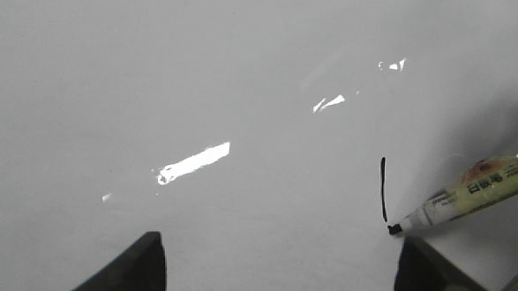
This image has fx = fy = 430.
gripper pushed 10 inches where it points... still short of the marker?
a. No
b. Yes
a
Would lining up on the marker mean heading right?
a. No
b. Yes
b
